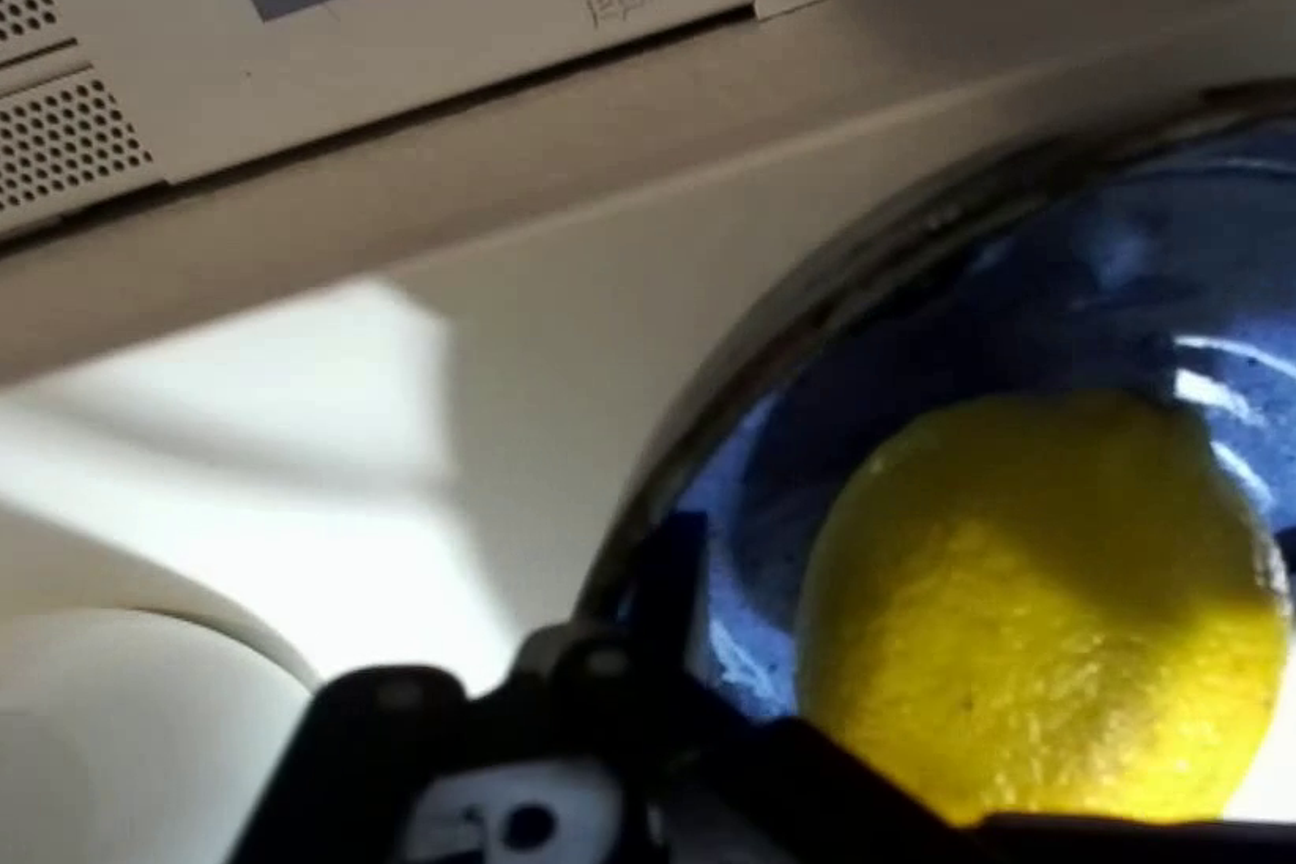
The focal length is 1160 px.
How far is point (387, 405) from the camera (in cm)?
19.6
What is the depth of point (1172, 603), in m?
0.15
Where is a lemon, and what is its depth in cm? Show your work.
Location: (1047, 596)
Endpoints: (801, 608), (1285, 605)
Size in the image = sqrt((1285 - 801)^2 + (608 - 605)^2) = 484 px
Real size: about 6.6 cm
Distance from the camera = focal length * real size / size in the image = 1160 * 6.6 / 484 = 15.8 cm
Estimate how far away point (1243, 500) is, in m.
0.16
